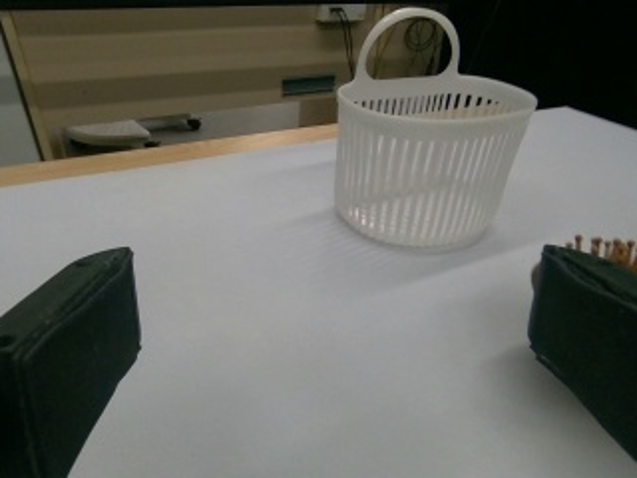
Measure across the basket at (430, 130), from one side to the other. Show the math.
Physical size ≈ 12.0 cm
Opposite edges: (339, 101), (511, 163)
Size in pixels = sqrt((511 - 339)^2 + (163 - 101)^2) = 183 px
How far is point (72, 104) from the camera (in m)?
1.293
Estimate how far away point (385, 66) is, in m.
1.633
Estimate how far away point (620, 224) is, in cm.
34.3
